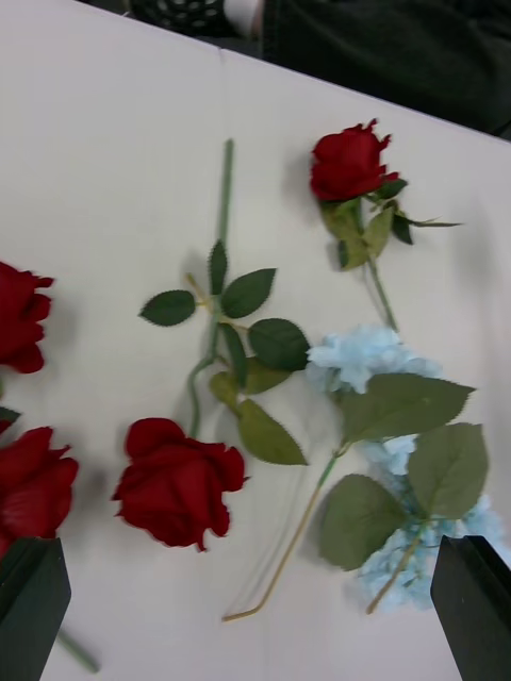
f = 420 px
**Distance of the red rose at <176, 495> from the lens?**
26.7 cm

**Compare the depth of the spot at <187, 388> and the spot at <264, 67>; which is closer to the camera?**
the spot at <187, 388>

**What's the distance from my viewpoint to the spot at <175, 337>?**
34.5 cm

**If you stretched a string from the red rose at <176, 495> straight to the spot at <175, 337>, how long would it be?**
12.9 cm

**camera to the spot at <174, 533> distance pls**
27.8 cm

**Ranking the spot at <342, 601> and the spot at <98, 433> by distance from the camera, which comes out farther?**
the spot at <342, 601>

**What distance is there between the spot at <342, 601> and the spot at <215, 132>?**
46.1 cm

